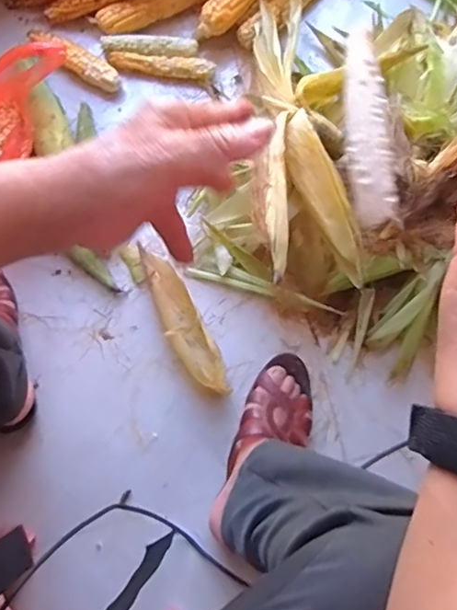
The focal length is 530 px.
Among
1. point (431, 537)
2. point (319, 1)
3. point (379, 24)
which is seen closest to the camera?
point (431, 537)

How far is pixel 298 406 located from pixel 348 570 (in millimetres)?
387

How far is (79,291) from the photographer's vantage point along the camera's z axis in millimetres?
739

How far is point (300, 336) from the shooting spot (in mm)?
722

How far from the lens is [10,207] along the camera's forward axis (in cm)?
24.1

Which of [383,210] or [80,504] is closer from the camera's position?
[383,210]

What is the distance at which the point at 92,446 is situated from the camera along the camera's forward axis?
2.337 feet

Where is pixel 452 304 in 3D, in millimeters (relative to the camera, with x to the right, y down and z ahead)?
(102, -1, 243)

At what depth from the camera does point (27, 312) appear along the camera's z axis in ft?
2.416

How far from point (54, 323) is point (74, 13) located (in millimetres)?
470

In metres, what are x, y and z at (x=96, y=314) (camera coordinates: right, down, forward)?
(-0.181, 0.010, 0.734)

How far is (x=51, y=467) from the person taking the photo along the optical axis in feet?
2.322

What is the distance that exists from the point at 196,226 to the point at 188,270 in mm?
62

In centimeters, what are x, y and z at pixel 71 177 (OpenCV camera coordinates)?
(-7.4, -6.0, 24.2)

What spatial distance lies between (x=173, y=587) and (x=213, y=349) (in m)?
0.277

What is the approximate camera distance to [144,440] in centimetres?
71.0

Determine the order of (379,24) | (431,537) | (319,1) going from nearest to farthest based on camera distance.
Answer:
1. (431,537)
2. (379,24)
3. (319,1)

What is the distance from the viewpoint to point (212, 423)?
0.710 m

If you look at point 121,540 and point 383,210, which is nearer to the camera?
point 383,210

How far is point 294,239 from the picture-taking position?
69.5 centimetres

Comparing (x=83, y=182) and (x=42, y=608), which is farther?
(x=42, y=608)

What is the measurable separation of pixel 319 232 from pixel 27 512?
0.506 m

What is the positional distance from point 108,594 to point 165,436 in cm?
18.9
